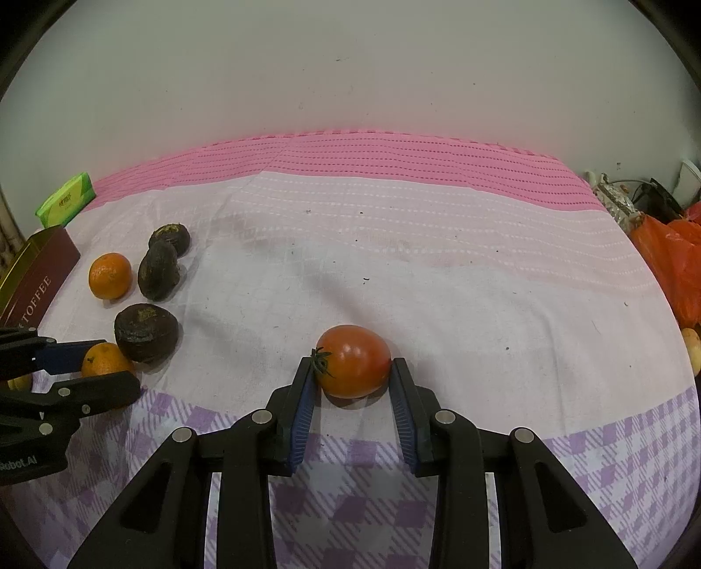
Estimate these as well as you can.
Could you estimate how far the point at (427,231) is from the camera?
200 millimetres.
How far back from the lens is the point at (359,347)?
107 millimetres.
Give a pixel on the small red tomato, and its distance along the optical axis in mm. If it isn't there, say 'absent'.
(353,361), 103 millimetres
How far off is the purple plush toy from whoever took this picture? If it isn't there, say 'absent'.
absent
